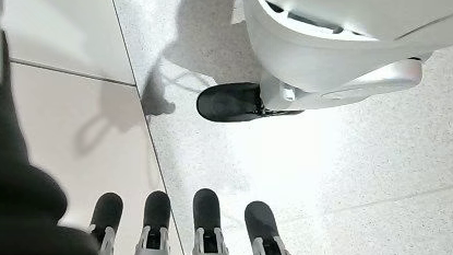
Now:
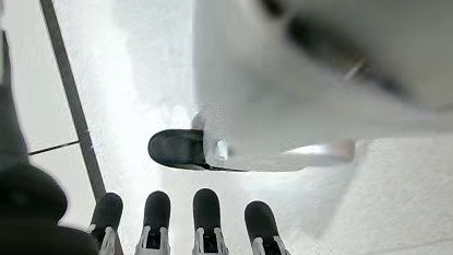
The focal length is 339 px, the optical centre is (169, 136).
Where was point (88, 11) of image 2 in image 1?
out of view
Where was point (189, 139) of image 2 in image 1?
[241, 90]
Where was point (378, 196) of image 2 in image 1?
[420, 139]
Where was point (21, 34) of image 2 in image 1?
out of view
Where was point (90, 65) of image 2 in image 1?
[139, 18]
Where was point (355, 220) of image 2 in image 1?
[398, 163]
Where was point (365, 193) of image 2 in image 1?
[407, 137]
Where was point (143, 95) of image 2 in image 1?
[191, 47]
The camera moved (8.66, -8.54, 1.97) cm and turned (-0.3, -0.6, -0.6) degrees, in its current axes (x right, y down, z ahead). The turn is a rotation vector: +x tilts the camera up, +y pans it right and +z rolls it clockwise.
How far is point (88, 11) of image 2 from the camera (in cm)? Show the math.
In image 1: out of view, so can't triangulate
Estimated depth: about 55.0 cm
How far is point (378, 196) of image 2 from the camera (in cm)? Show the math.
In image 1: (420, 139)
Lens distortion: too large to triangulate
Estimated depth: about 54.1 cm
